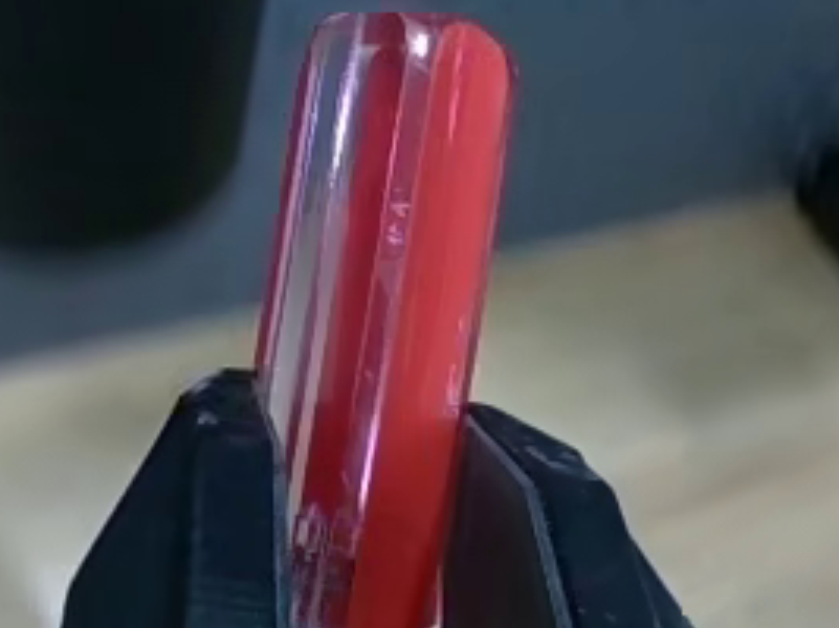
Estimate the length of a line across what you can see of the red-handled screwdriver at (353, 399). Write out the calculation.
True size ≈ 2.0 cm
Opposite edges: (263, 385), (459, 416)
Size in pixels = √((459 - 263)² + (416 - 385)²) = 198 px
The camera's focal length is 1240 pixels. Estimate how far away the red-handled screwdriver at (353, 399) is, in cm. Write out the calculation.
Distance from the camera = focal length × true size / size in pixels = 1240 × 2.0 / 198 = 12.5 cm
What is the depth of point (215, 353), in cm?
43.7
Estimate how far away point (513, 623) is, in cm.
10.0
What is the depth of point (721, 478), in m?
0.450
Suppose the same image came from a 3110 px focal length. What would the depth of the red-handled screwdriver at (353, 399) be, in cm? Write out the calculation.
Distance from the camera = focal length × true size / size in pixels = 3110 × 2.0 / 198 = 31.4 cm
